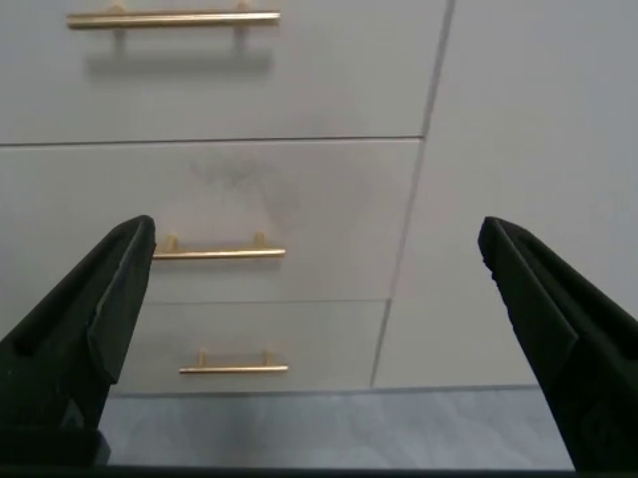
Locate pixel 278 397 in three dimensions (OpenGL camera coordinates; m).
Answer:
(-0.076, -0.289, -0.780)

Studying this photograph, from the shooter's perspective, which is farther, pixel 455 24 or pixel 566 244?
pixel 566 244

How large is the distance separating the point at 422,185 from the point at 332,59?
162 mm

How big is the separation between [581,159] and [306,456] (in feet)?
1.91

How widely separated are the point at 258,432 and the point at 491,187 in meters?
0.55

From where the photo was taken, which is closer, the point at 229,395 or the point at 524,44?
the point at 524,44

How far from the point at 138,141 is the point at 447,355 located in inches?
21.62

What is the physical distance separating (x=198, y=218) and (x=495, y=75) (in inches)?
12.00

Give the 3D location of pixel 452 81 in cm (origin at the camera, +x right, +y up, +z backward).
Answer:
(11.1, 13.2, -36.9)

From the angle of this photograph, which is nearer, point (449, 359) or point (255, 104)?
point (255, 104)

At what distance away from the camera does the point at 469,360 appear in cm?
70.8

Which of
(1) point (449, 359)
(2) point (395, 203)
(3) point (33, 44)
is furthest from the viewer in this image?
(1) point (449, 359)

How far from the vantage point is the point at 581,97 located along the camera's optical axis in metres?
0.39

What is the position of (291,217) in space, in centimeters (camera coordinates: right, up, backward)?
(-3.0, 2.3, -45.4)

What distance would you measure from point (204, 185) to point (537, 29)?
31.0cm

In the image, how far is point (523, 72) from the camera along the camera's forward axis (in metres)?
0.37

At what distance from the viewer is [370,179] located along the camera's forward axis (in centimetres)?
43.3

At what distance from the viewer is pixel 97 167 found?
1.275ft

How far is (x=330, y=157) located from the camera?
40.9cm

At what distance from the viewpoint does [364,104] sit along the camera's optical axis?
1.233ft

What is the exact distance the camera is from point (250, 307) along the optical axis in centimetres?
55.4

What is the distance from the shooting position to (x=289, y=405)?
0.77m

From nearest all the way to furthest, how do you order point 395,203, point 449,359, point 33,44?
point 33,44
point 395,203
point 449,359
